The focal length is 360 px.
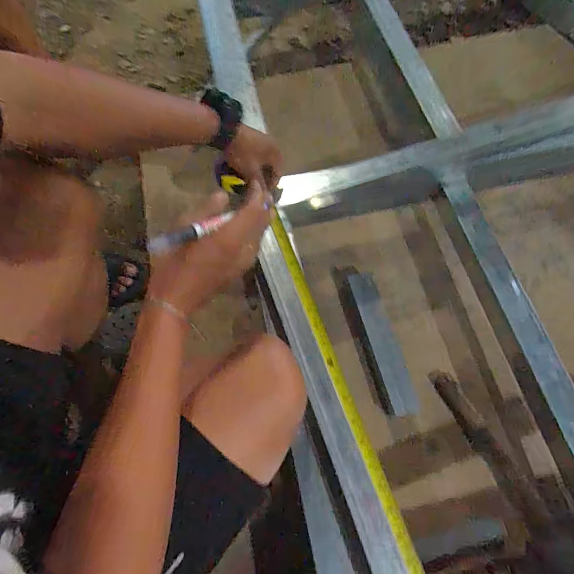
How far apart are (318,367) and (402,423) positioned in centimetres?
29.2

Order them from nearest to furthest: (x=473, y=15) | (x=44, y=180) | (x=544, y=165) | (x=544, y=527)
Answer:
(x=44, y=180)
(x=544, y=527)
(x=544, y=165)
(x=473, y=15)

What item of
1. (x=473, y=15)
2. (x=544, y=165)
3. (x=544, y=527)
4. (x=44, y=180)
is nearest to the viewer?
(x=44, y=180)

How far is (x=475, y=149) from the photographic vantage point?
0.608 meters

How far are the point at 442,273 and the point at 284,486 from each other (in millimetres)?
498

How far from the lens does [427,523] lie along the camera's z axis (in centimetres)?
59.9

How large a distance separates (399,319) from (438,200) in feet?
0.791

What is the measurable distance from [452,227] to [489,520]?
505 mm

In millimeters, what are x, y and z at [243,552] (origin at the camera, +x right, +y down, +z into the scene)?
(-69, 418, 561)

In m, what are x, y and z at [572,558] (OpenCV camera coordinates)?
(0.407, 0.388, 0.508)

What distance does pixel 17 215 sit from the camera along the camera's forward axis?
1.121 ft

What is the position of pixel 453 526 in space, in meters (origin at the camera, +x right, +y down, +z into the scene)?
(0.274, 0.394, 0.587)

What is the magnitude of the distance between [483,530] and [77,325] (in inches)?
26.44

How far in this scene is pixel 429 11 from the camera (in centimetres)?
109.5

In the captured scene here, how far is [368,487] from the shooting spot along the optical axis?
1.327 feet

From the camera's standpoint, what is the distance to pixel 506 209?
774 millimetres

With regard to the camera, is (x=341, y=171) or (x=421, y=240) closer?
(x=341, y=171)

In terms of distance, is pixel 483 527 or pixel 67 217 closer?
pixel 67 217

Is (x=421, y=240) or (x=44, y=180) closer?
(x=44, y=180)

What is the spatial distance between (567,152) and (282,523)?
2.672 ft

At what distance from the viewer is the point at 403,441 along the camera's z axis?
0.646 meters

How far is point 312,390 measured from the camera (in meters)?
0.454

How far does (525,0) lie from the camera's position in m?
1.268
